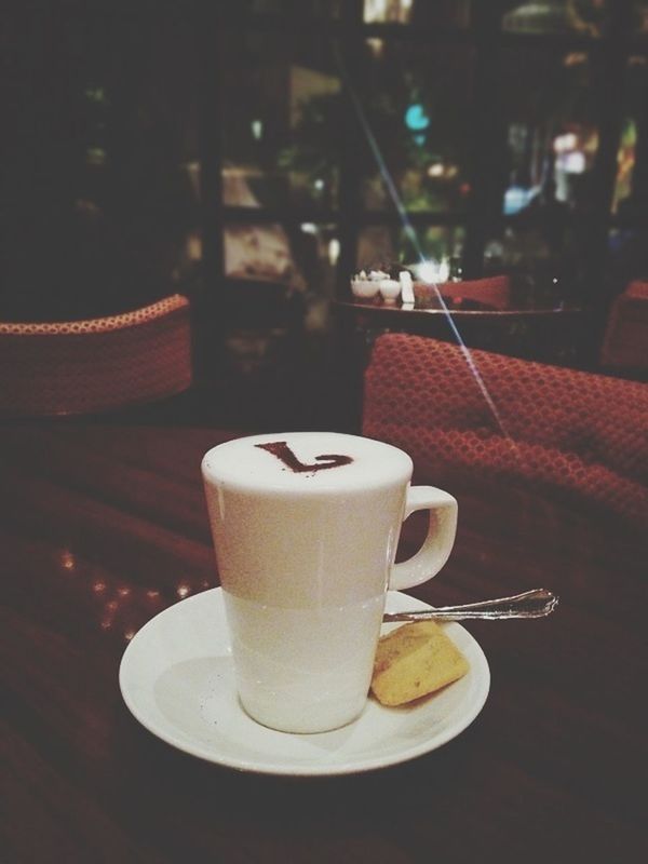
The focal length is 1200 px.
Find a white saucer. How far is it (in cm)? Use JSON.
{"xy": [229, 737], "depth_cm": 45.9}
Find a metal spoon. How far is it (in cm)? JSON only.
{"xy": [486, 609], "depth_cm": 52.4}
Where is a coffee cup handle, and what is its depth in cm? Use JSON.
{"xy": [432, 539], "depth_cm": 51.5}
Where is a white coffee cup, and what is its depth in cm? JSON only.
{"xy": [314, 566], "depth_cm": 44.8}
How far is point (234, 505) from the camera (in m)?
0.449
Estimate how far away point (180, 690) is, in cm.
48.3
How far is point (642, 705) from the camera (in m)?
0.478
